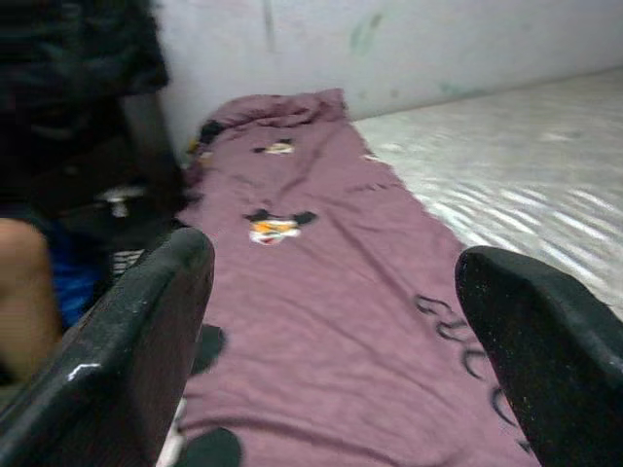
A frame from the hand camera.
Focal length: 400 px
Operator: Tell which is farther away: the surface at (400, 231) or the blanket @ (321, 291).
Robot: the surface at (400, 231)
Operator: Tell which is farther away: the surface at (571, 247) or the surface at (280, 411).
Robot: the surface at (571, 247)
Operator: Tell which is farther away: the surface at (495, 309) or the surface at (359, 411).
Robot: the surface at (359, 411)
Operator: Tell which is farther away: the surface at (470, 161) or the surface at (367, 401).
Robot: the surface at (470, 161)
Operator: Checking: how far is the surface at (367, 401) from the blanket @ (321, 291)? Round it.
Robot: 19cm
